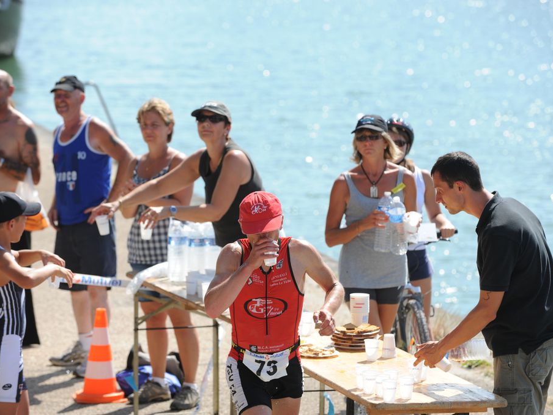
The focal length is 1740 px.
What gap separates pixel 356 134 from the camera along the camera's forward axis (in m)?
12.2

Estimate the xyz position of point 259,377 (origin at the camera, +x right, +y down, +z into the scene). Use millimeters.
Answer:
(-89, 873, 8922)

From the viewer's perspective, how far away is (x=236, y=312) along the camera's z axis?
29.6 ft

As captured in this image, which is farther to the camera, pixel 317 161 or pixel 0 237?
pixel 317 161

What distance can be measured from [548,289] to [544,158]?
41931 mm

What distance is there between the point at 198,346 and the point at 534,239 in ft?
19.3

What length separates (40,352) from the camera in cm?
1623

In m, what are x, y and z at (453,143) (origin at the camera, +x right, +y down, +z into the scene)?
(5.57, -2.01, 54.73)

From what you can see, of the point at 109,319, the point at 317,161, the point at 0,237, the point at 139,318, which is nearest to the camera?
the point at 0,237

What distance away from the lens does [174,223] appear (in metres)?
13.6

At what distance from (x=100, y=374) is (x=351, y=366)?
4.97 metres

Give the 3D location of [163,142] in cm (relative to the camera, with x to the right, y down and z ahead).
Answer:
(-93, -54, 1430)

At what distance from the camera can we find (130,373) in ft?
46.9

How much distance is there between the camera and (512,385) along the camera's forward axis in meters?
8.64

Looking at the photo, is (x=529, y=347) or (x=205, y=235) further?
(x=205, y=235)

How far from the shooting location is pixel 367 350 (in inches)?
376

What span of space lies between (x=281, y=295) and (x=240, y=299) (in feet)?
0.72

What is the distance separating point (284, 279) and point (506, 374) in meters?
1.23

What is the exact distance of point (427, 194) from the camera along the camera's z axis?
13902mm

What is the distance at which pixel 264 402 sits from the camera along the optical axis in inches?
344

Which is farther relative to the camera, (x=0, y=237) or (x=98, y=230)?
(x=98, y=230)

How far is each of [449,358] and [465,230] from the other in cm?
2615

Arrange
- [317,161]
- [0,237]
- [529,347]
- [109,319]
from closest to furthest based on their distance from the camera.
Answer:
1. [529,347]
2. [0,237]
3. [109,319]
4. [317,161]
